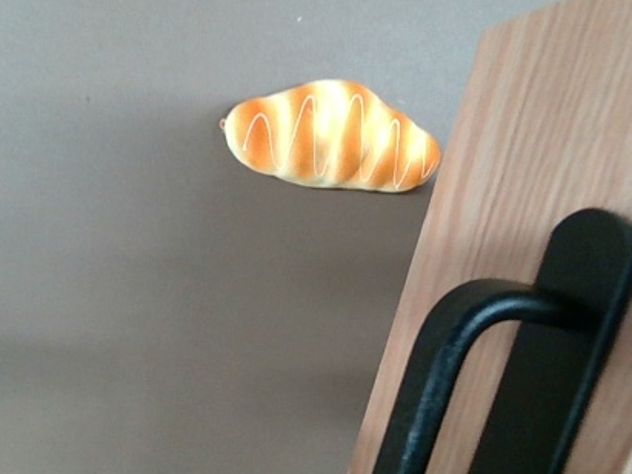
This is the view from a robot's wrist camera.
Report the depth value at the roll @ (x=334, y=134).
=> 0.35 m
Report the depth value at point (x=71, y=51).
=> 0.34 m
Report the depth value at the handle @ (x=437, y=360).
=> 0.13 m
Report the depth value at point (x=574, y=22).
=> 0.17 m
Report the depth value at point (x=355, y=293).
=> 0.41 m
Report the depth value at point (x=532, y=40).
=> 0.19 m
